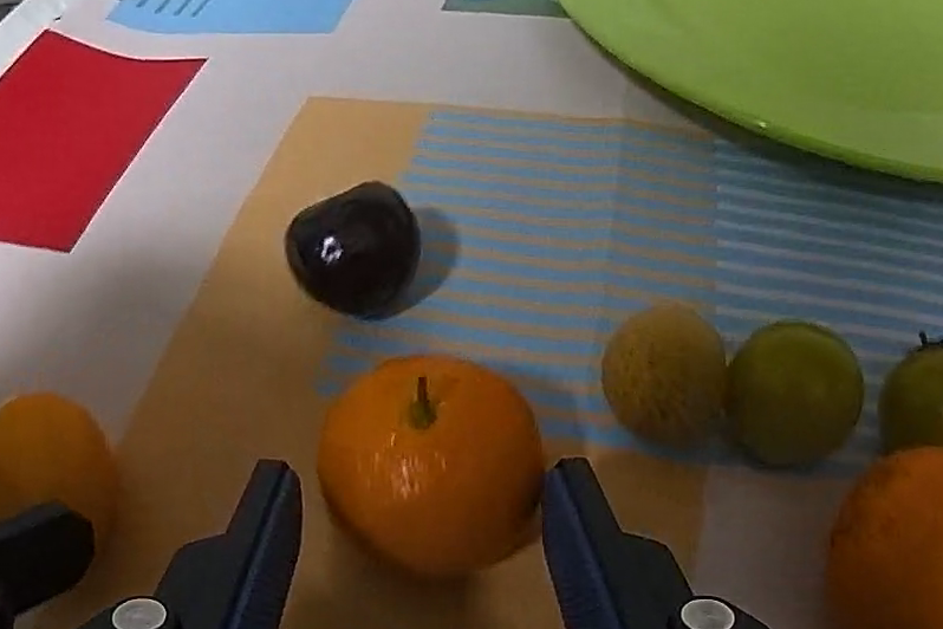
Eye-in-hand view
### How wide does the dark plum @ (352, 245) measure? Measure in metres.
That'd be about 0.031 m.

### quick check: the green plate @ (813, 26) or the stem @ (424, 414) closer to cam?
The stem.

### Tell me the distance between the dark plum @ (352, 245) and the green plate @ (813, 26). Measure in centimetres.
Just about 18.5 cm.

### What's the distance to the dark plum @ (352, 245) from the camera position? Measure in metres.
Somewhere near 0.156 m.

